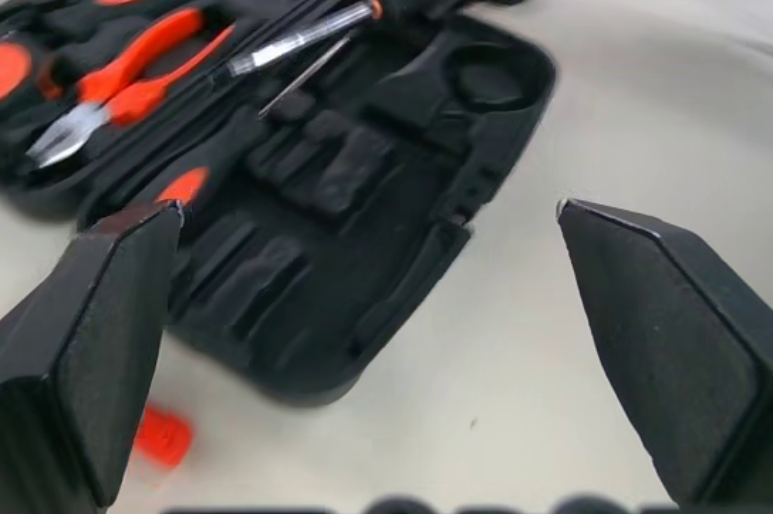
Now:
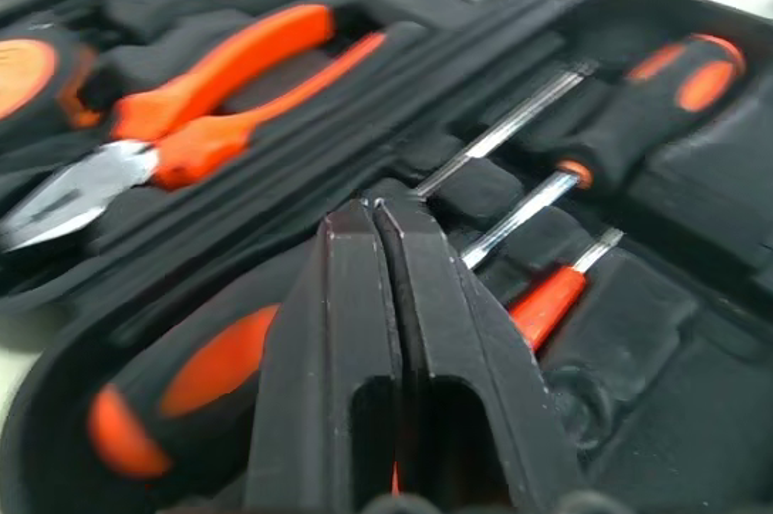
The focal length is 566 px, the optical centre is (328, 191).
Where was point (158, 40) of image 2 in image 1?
[91, 38]
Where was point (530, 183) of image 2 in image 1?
[321, 102]
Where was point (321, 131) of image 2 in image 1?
[205, 84]
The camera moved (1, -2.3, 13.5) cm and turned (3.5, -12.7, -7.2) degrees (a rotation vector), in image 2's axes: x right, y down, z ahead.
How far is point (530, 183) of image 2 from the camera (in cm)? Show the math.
Same point in image 1: (321, 102)
Lens distortion: small
Corrected for the turn = (321, 102) rotated by (-3.5, 12.7, 7.2) degrees = (457, 143)
Shift in x = 457 - 530 = -73 px
Pixels from centre = 457 - 328 = 129 px
Depth = (focal length · move right - pixels from centre · move ahead) / shift = (566 · 1 - 129 · 13.5) / (-73) = (566 - 1741.5) / (-73) = -1175.5 / (-73) = 16.1 cm
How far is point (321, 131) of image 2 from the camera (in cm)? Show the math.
Same point in image 1: (205, 84)
Lens distortion: small
Corrected for the turn = (205, 84) rotated by (-3.5, 12.7, 7.2) degrees = (344, 115)
Shift in x = 344 - 321 = 23 px
Pixels from centre = 344 - 328 = 16 px
Depth = (focal length · move right - pixels from centre · move ahead) / shift = (566 · 1 - 16 · 13.5) / 23 = (566 - 216) / 23 = 350 / 23 = 15.2 cm
